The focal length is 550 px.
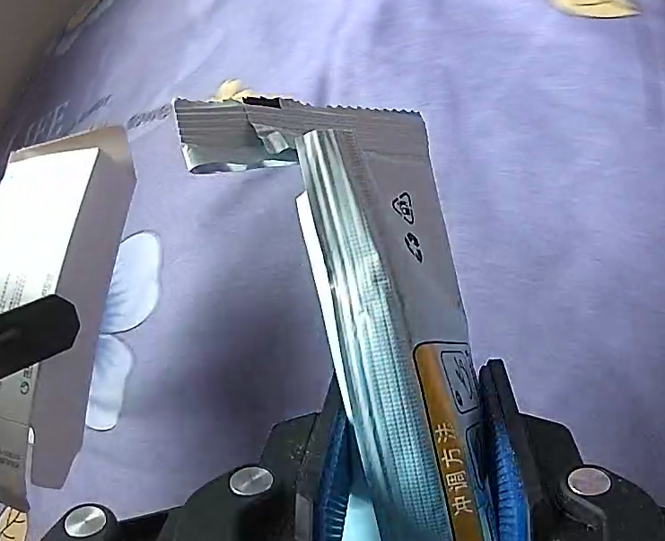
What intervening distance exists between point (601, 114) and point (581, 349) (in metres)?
0.095

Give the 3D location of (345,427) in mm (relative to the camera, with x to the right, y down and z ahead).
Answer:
(2, 29, 99)

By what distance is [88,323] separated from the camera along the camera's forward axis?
0.178 meters

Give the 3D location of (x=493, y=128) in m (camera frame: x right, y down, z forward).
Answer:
(0.066, -0.059, 0.216)

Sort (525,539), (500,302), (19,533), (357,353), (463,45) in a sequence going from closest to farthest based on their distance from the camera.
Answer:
(525,539) → (357,353) → (500,302) → (463,45) → (19,533)

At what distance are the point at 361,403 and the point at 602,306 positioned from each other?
0.362 ft

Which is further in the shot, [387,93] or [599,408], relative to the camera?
[387,93]

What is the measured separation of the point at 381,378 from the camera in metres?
0.099

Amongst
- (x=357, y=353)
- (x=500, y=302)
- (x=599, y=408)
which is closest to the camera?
(x=357, y=353)

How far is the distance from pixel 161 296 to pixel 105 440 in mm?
81

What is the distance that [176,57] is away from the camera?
1.217 ft

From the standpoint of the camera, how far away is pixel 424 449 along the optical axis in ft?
0.304

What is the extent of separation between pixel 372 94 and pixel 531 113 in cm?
8.0

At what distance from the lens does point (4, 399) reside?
15.7 cm

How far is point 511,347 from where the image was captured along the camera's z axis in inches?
7.07

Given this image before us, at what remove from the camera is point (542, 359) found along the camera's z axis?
173 millimetres

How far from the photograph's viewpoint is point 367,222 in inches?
4.34

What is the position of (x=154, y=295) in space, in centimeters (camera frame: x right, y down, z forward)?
(-9.4, 1.3, 28.0)

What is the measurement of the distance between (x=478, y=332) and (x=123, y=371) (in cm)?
18.3

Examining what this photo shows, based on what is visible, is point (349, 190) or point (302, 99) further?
point (302, 99)

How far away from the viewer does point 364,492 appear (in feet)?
0.320

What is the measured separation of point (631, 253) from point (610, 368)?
4.1cm

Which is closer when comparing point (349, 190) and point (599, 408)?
point (349, 190)
